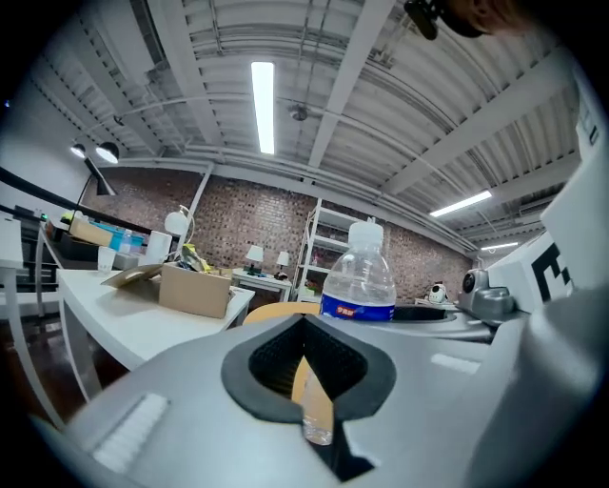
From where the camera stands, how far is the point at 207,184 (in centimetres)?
237.3

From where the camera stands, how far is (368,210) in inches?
111.06

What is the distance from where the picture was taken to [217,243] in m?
2.267

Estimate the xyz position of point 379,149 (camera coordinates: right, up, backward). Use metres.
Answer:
(1.167, 1.470, -1.837)

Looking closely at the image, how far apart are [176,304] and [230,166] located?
295.9cm

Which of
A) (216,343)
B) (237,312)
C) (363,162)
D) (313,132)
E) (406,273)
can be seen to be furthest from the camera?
(406,273)

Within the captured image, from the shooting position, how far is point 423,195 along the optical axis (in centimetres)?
246.7

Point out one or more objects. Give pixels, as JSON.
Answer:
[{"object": "bottle", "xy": [358, 277]}]

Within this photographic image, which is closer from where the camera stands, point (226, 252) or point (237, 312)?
point (237, 312)

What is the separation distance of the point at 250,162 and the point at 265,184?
48.9 cm

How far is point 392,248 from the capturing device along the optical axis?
283.7 cm

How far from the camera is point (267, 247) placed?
2408 millimetres

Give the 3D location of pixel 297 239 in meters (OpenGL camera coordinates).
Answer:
(-0.109, 0.079, -2.508)

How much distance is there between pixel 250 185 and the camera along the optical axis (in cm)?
250.4

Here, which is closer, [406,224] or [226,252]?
[226,252]

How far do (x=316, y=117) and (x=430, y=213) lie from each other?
8.454 feet

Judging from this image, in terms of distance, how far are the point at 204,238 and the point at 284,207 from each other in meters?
1.537

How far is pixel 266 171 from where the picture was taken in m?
2.586
